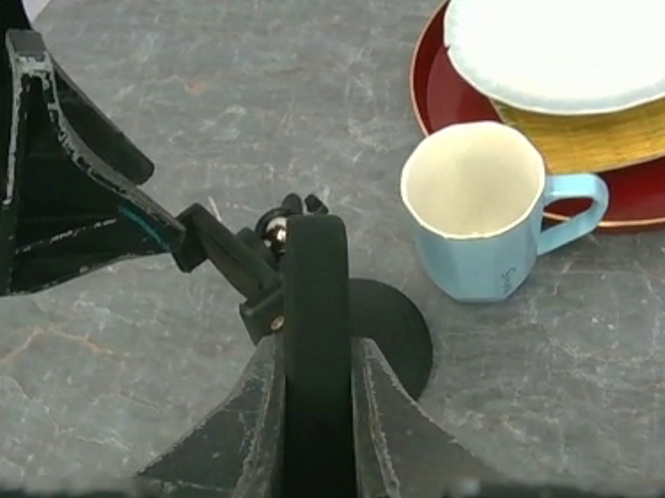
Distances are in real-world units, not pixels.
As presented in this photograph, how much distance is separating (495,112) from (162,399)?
34.0 cm

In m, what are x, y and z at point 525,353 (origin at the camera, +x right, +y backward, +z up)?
(0.127, -0.456, -0.069)

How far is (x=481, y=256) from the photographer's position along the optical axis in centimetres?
39.7

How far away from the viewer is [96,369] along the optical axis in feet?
1.726

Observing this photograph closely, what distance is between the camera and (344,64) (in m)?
0.629

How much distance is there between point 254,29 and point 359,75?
0.133m

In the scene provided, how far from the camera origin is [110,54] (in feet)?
2.342

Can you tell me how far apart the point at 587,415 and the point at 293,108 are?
13.87 inches

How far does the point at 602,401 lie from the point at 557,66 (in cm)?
25.2

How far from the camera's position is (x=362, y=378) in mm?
117

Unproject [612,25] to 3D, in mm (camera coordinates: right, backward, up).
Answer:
(215, -531, 172)

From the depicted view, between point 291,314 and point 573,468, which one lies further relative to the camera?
point 573,468

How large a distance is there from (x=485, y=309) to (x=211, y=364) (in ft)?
0.655

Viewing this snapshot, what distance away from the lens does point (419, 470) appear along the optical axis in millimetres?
79

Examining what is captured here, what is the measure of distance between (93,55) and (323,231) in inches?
26.36

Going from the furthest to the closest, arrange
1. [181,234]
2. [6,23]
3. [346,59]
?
[346,59] > [181,234] > [6,23]

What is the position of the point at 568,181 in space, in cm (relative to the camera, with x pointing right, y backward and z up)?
(13.5, -39.8, 3.9)

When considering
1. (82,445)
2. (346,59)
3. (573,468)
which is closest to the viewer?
(573,468)

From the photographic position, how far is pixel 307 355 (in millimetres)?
119

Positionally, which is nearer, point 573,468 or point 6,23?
point 6,23

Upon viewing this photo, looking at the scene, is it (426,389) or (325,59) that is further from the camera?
(325,59)

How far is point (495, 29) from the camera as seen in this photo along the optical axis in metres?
0.546

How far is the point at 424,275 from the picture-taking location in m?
0.502
